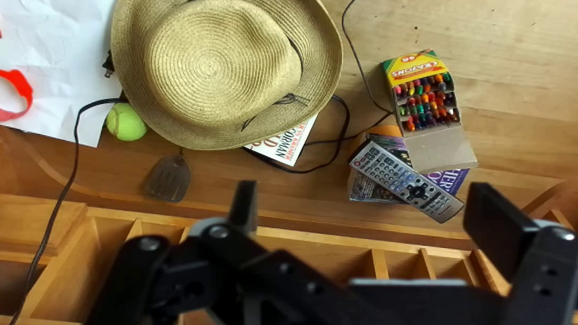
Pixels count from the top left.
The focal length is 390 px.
Between the paperback seen at (286, 140) and the surface at (481, 291), the one that comes first in depth is the surface at (481, 291).
In the depth comparison of the surface at (521, 238) and the surface at (22, 266), the closer one is the surface at (521, 238).
The depth at the crayon box seen at (415, 70) is 518 millimetres.
The camera is separated from the surface at (143, 22) by 529 millimetres.
